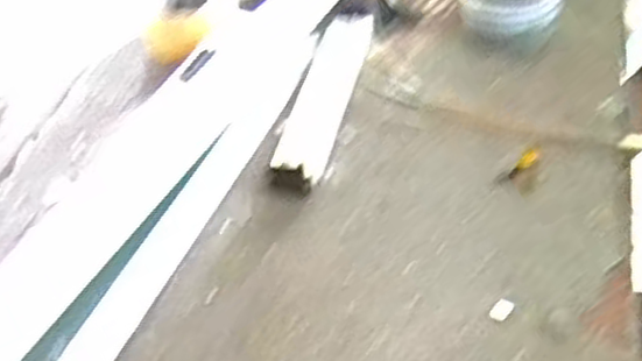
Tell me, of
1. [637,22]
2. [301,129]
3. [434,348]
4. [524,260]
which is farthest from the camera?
[637,22]

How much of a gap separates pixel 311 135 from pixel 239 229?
0.465ft

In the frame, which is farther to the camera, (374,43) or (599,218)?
(374,43)

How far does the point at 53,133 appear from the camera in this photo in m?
1.000

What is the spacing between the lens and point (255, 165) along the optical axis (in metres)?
0.903

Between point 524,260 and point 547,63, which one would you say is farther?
point 547,63

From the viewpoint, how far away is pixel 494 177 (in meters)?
0.863

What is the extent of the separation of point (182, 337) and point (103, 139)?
320mm

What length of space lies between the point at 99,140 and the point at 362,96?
0.983 feet

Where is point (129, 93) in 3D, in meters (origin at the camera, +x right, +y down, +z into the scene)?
(-0.227, -0.103, 1.032)

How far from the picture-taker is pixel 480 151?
0.891 meters

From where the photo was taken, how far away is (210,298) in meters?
0.771

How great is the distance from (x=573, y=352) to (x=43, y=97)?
2.278ft

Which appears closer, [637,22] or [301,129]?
[301,129]

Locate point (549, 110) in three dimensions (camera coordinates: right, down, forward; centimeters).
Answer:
(24.4, -7.5, 92.3)

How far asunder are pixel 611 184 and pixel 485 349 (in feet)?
0.785

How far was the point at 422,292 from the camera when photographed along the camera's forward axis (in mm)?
745

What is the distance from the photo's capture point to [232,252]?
2.675 ft

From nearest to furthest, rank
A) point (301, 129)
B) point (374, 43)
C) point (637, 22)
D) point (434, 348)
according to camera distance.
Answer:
point (434, 348), point (301, 129), point (374, 43), point (637, 22)

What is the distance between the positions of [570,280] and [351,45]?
422 mm

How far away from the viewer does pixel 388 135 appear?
91.8 cm

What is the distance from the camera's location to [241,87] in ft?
3.256

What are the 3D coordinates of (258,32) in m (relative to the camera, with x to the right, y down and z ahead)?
(-0.077, -0.183, 1.065)
